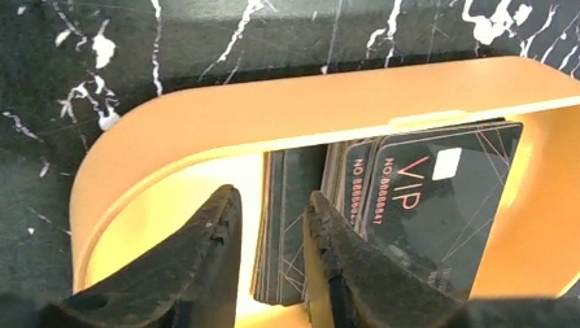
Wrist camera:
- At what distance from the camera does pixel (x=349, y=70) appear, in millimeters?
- 185mm or so.
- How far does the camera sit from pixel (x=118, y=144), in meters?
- 0.145m.
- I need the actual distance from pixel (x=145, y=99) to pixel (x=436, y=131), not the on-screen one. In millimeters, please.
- It comes to 86mm.
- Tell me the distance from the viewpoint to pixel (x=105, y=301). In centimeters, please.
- I'd say 7.3cm.
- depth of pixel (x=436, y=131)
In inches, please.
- About 6.5in.
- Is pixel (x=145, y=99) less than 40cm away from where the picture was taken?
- Yes
